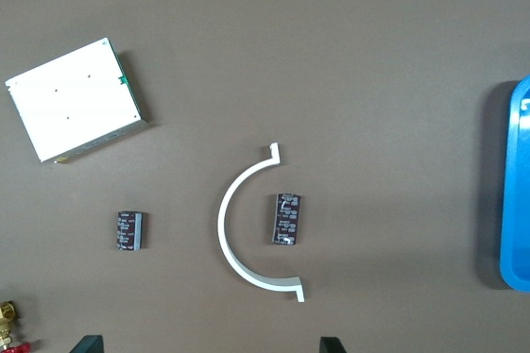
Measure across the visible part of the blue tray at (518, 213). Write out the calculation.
True size ≈ 24.3 cm
Edges: (516, 86), (516, 289)
Size in pixels = 289 - 86 = 203 px
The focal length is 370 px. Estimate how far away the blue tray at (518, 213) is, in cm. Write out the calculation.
Depth = focal length × true size / size in pixels = 370 × 24.3 / 203 = 44.3 cm
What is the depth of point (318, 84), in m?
0.451
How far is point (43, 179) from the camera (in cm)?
46.6
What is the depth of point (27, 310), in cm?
48.6
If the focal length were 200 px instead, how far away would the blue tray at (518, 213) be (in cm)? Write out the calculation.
Depth = focal length × true size / size in pixels = 200 × 24.3 / 203 = 23.9 cm
